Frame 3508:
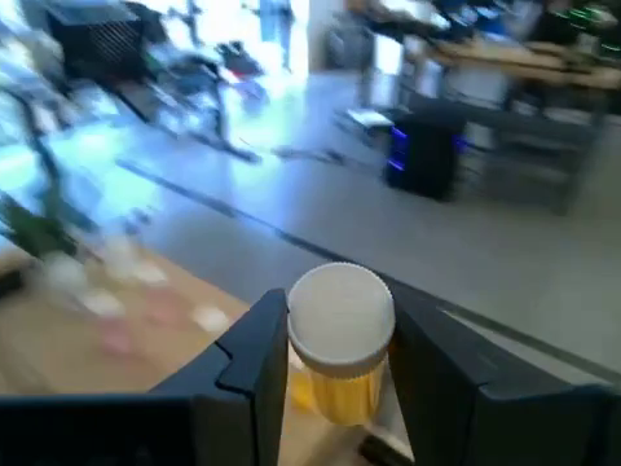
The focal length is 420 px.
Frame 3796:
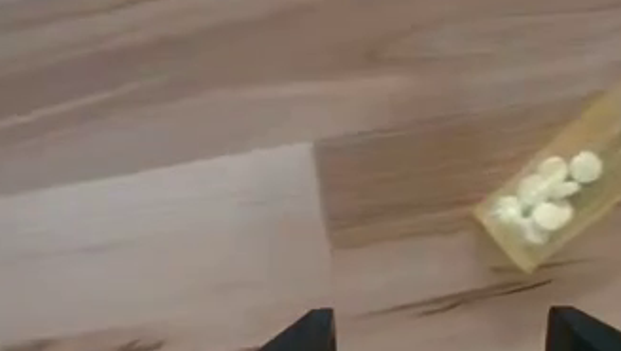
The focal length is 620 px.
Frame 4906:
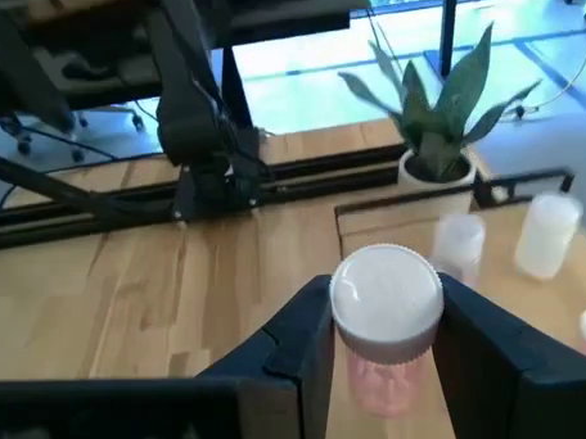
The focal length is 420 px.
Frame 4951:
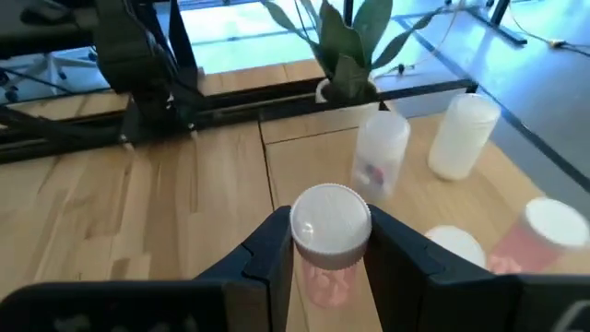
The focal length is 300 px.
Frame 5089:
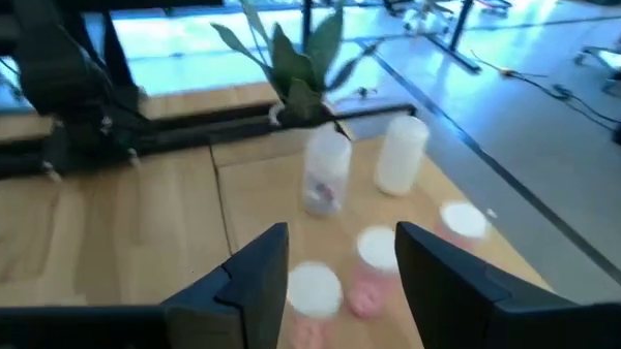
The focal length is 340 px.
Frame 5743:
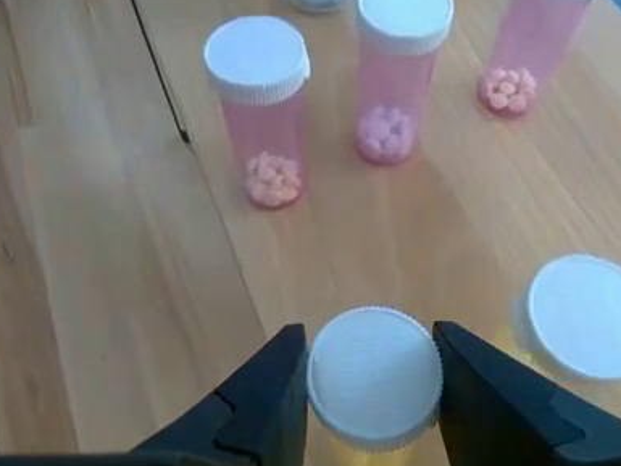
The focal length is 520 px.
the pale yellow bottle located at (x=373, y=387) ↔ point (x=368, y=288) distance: 0.08 meters
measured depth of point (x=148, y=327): 0.32 meters
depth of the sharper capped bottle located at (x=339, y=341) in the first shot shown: 0.09 meters
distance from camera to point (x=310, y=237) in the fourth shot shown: 0.09 meters
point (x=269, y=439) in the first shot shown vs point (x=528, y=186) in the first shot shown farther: point (x=528, y=186) in the first shot shown
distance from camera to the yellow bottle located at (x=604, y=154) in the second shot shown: 0.16 meters
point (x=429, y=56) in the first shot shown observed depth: 3.01 meters
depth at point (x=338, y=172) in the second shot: 0.18 meters
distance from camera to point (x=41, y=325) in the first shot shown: 0.45 meters
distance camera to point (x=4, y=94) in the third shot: 0.18 meters
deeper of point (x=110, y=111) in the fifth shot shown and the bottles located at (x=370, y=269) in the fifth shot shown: point (x=110, y=111) in the fifth shot shown
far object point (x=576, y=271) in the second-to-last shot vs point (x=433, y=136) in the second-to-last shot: point (x=433, y=136) in the second-to-last shot
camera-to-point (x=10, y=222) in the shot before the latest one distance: 0.42 meters
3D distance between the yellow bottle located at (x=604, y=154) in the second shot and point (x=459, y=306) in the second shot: 0.06 meters
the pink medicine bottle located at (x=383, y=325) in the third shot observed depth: 0.09 meters
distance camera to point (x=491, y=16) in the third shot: 3.16 meters
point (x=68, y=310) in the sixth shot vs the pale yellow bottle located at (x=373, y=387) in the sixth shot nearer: the pale yellow bottle located at (x=373, y=387) in the sixth shot
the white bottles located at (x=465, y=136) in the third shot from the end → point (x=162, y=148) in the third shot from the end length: 0.44 meters
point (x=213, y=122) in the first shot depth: 3.99 meters
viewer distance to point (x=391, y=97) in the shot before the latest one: 2.41 meters
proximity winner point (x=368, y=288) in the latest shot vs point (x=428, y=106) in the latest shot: point (x=368, y=288) in the latest shot
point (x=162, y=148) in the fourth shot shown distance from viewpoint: 0.49 meters
